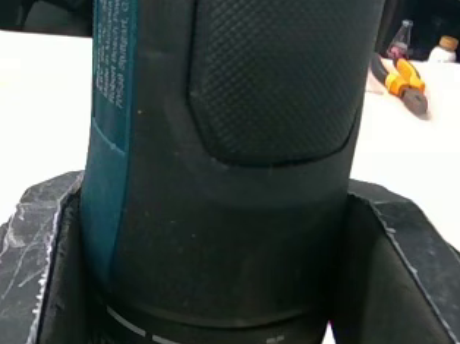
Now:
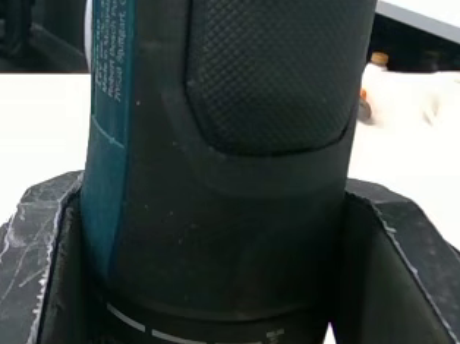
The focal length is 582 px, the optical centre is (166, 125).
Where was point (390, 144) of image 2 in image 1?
[444, 142]
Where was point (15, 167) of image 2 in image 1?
[60, 134]
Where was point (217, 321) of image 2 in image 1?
moved
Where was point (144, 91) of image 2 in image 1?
moved
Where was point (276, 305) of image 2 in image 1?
on the gripper
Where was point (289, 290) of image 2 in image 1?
on the gripper
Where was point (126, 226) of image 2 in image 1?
on the gripper
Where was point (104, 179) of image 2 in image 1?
on the gripper
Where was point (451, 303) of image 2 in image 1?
on the gripper
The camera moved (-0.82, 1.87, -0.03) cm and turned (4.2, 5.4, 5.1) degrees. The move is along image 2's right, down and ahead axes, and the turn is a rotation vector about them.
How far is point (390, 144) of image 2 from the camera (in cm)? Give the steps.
Match in image 1: (444, 142)
Lens distortion: small
Without the rotation = (444, 142) rotated by (-4.2, -5.4, -5.1) degrees = (382, 162)
Parallax in y = 162 - 144 = 18 px
Pixels from centre = 162 - 125 = 37 px
Depth = (focal length * move down - pixels from centre * move ahead) / parallax = (582 * 1.87 - 37 * (-0.03)) / 18 = (1088.34 - (-1.11)) / 18 = 1089.45 / 18 = 60.5 cm
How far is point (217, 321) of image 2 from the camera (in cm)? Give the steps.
Match in image 1: it moved, so can't triangulate
Estimated depth ≈ 7.4 cm
